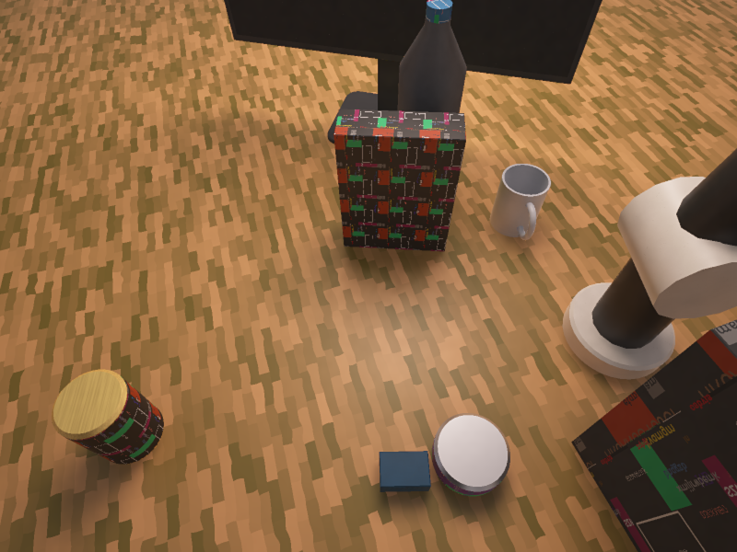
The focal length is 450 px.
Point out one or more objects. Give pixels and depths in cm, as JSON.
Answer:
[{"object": "block", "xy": [404, 471], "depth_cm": 49.9}, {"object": "monitor", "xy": [394, 25], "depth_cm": 73.8}, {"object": "can", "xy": [108, 417], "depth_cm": 45.6}]

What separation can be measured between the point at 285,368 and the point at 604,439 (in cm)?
38.2

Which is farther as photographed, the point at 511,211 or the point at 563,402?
the point at 511,211

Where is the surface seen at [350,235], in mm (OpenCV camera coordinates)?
(-28, -62, 699)

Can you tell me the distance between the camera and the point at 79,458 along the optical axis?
53.9cm

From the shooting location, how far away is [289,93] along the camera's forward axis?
96.9 cm

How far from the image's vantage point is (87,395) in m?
0.470

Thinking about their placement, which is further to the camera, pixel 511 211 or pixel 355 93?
pixel 355 93

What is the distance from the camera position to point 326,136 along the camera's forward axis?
0.883 meters

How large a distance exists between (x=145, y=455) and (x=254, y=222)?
381mm

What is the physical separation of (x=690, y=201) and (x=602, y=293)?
215 mm

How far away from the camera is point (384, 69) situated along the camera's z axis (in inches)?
32.09

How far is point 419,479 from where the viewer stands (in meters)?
0.494

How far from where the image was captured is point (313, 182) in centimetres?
80.8

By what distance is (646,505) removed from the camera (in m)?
0.440

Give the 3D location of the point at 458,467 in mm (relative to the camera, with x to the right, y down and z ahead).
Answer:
(98, 209, 494)

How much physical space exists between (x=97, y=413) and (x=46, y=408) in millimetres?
180

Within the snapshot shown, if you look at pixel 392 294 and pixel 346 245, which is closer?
pixel 392 294
